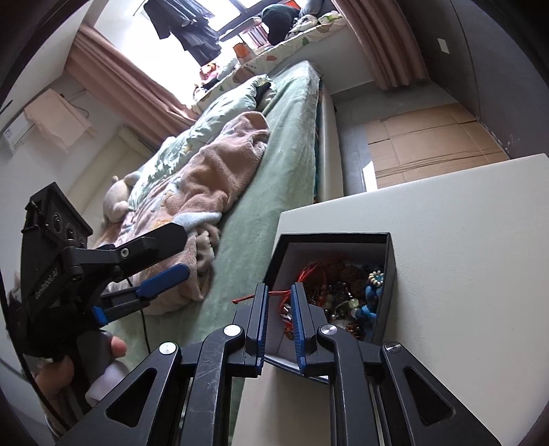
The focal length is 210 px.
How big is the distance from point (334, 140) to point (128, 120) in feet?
6.692

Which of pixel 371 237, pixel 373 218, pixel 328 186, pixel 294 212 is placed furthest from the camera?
pixel 328 186

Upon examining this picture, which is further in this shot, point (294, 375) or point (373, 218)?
point (373, 218)

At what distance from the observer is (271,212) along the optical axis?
0.337 metres

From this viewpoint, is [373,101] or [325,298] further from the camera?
[373,101]

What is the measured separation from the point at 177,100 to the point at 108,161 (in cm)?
100.5

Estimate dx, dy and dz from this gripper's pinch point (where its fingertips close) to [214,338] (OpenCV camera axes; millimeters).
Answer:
(-26, 4, -55)

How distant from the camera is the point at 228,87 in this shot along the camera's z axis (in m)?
1.378

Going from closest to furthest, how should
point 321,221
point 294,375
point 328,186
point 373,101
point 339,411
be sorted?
point 339,411 < point 294,375 < point 321,221 < point 328,186 < point 373,101

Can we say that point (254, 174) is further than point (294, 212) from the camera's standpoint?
Yes

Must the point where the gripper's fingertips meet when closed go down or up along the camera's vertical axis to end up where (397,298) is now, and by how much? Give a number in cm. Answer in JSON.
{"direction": "down", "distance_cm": 2.0}

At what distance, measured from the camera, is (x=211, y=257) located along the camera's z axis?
32.7cm

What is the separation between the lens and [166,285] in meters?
0.183

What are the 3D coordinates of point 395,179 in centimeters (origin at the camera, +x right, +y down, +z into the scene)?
(48.4, -23.3, 75.7)

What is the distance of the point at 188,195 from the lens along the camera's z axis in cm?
41.7

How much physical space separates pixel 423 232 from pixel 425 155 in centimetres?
81.1

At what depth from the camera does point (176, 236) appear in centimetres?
11.4

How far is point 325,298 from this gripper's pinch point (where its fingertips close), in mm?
67

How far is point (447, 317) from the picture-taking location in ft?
0.410

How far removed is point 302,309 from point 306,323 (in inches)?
0.41

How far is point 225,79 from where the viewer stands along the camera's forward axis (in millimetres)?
1328

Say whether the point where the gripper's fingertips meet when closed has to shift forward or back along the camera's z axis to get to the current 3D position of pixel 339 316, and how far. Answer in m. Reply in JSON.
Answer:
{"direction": "forward", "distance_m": 0.036}

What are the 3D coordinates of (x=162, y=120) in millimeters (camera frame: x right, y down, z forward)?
(-1085, -1092, 1562)

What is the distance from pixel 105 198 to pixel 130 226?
0.579 m

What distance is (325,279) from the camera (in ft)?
0.611

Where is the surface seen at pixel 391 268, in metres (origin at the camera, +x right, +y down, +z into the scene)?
(0.088, 0.025, 0.145)

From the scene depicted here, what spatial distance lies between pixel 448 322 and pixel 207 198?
0.431 metres
